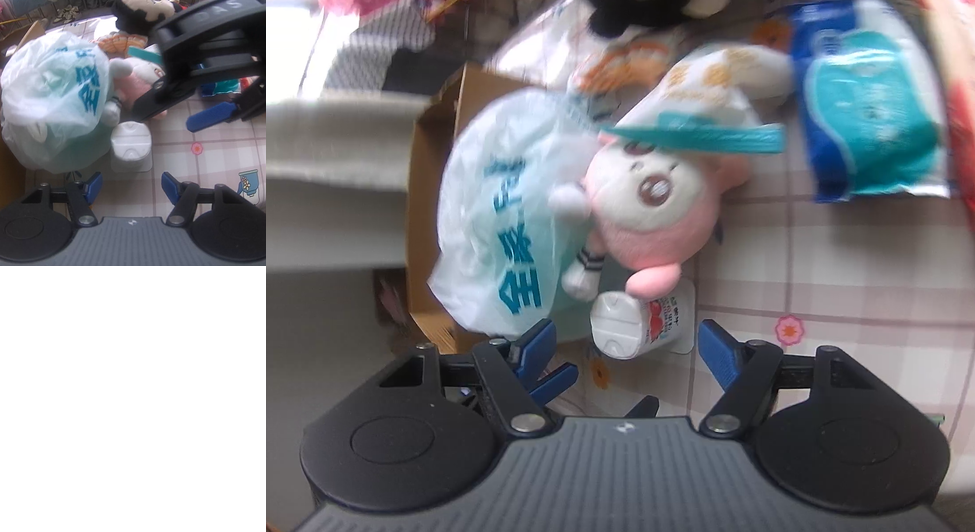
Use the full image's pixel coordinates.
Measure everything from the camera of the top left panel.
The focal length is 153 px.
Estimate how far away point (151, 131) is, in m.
0.241
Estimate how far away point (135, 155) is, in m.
0.171
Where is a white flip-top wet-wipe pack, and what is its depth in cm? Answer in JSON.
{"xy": [130, 145], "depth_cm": 17.3}
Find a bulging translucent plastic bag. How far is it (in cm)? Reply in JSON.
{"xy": [52, 106], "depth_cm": 10.9}
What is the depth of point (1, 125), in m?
0.171
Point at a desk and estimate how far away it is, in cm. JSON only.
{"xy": [222, 143], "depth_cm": 23.2}
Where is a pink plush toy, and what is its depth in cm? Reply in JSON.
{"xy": [136, 81], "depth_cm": 17.6}
